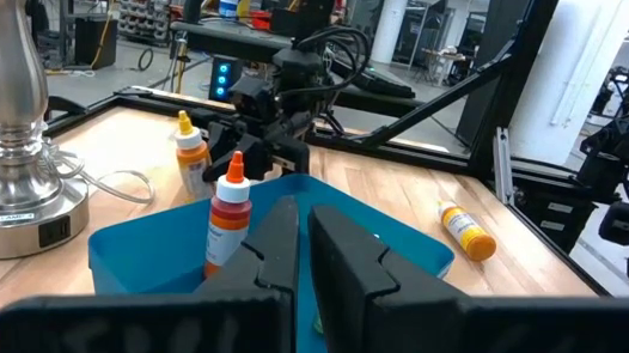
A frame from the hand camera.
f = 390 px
<question>is the robot's hand on the left or right of the teal tray near 145,250 in this shot?</question>
<answer>Right.</answer>
<question>With a reach of 110 mm from the fingertips, would the gripper be unable to touch the orange-topped bottle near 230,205 without moving the arm?</question>
<answer>Yes.</answer>
